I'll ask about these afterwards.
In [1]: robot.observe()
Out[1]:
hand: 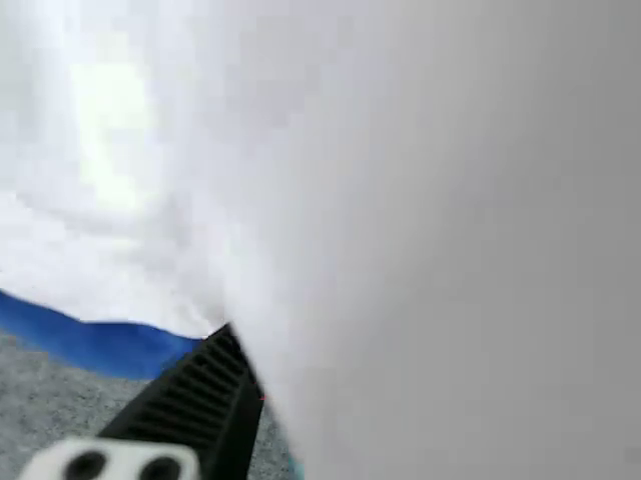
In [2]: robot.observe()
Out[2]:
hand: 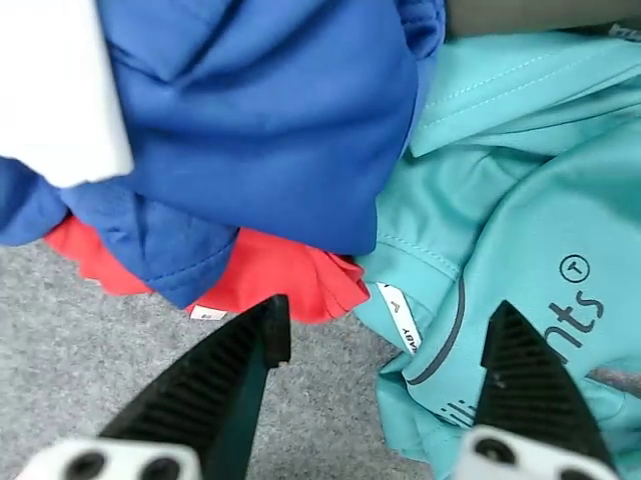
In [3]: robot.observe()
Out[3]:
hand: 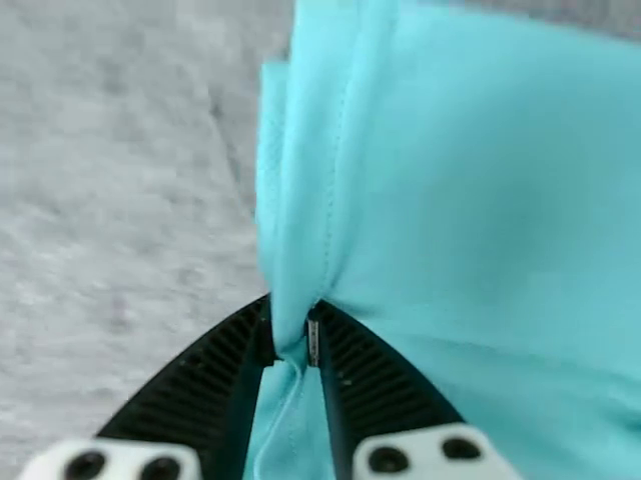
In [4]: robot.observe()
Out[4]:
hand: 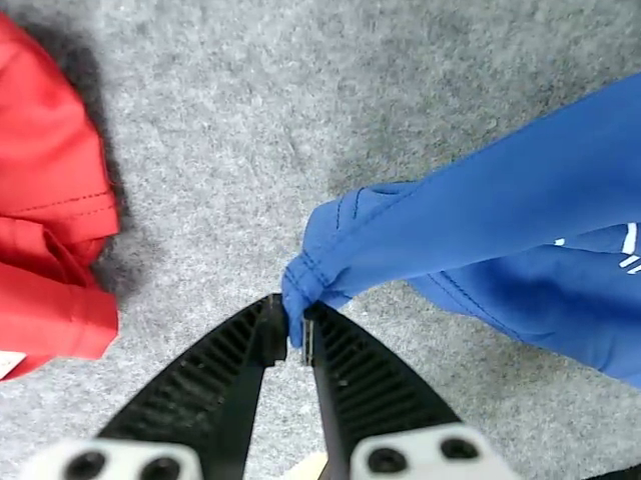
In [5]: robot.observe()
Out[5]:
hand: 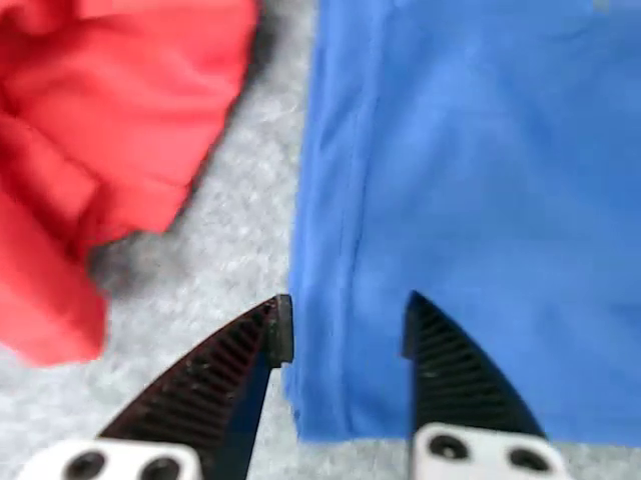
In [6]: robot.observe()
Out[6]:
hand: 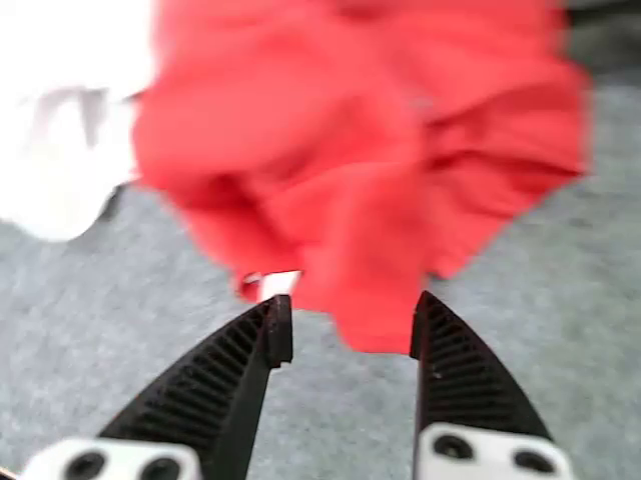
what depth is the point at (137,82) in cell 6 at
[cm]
19.0
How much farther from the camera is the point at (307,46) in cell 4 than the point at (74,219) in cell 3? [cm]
3.5
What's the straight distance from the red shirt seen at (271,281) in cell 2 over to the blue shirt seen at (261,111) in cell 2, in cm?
10.6
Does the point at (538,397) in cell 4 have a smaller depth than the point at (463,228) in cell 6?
no
